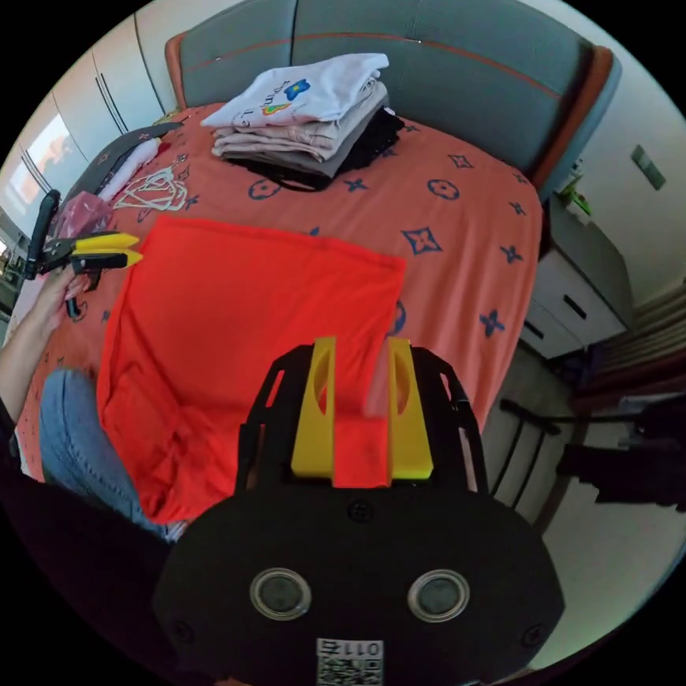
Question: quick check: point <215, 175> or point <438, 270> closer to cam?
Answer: point <438, 270>

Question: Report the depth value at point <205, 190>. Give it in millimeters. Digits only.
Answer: 368

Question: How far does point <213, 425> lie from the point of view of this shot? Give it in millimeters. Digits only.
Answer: 249

